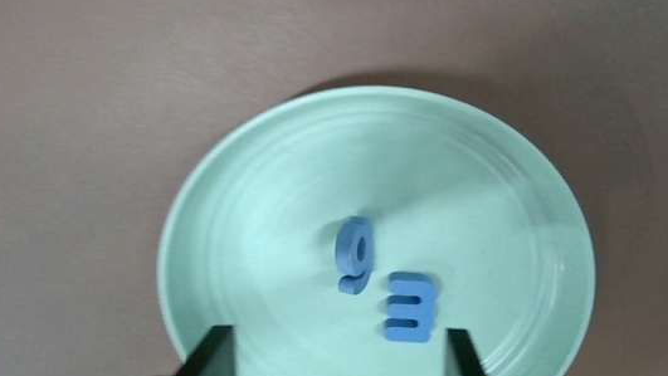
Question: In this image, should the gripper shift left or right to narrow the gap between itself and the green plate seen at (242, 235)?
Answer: Left.

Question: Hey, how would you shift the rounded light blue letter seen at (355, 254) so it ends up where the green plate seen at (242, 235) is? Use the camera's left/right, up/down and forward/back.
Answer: Left 5.6 centimetres, up 0.7 centimetres, forward 1.7 centimetres.

